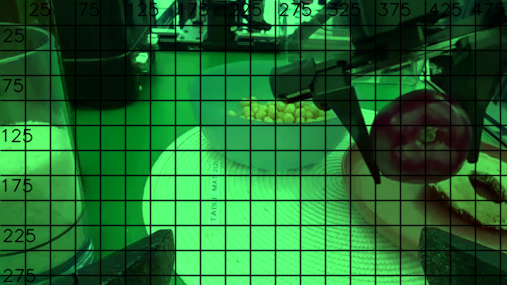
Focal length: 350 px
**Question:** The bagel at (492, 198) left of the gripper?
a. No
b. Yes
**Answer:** a. No

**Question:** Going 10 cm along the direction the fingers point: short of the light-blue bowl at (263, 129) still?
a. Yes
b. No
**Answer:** a. Yes

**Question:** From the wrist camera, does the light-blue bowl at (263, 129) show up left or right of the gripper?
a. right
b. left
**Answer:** b. left

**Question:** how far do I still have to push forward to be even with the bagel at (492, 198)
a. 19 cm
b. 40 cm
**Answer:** a. 19 cm

